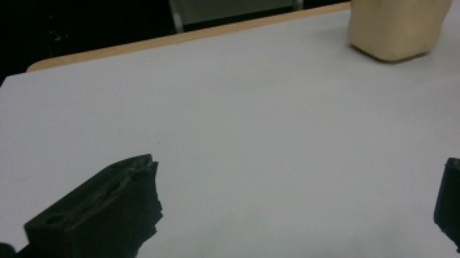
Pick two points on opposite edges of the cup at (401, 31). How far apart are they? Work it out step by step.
Actual span ≈ 9.6 cm
Opposite edges: (348, 31), (439, 31)
Apparent span = 439 − 348 = 91 px
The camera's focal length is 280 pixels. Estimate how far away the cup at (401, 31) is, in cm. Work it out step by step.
Depth = focal length × actual span / apparent span = 280 × 9.6 / 91 = 29.5 cm
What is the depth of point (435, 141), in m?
0.215
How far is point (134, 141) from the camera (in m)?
0.229
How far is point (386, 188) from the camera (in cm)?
18.4
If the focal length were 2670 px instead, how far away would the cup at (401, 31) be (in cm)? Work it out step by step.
Depth = focal length × actual span / apparent span = 2670 × 9.6 / 91 = 281.7 cm
